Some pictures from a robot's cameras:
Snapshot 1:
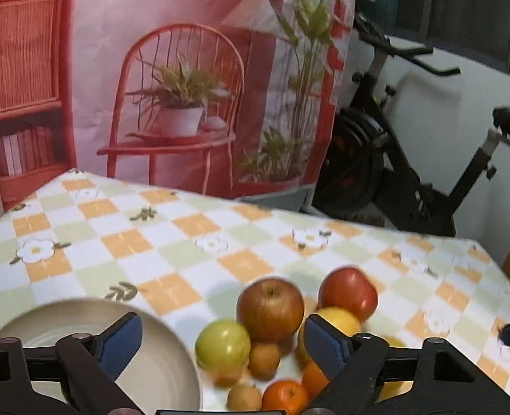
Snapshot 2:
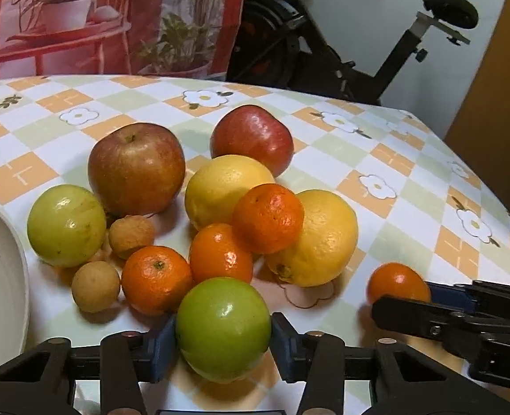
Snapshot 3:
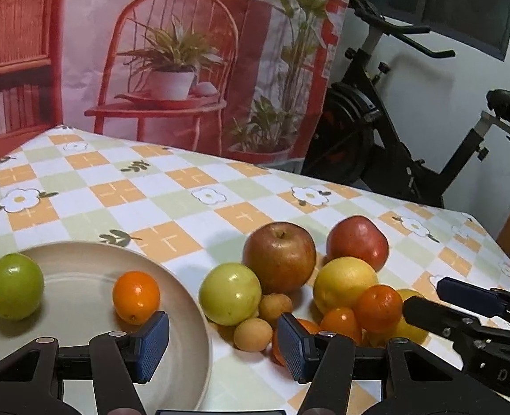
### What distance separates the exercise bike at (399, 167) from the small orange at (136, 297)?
roughly 47.7 inches

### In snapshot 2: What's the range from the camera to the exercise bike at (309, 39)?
roughly 46.0 inches

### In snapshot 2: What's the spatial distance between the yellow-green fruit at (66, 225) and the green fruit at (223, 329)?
roughly 4.0 inches

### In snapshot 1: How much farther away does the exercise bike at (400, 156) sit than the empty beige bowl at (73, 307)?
roughly 39.3 inches

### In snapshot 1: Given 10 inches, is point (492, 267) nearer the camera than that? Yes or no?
no

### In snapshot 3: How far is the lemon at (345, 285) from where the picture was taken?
roughly 10.1 inches

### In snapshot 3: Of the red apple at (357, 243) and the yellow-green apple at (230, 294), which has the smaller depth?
the yellow-green apple

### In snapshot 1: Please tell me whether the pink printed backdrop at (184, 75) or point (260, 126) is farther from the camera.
point (260, 126)

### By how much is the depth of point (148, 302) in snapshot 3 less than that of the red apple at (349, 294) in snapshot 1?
4.3 inches

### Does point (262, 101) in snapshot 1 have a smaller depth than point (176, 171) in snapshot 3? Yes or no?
no

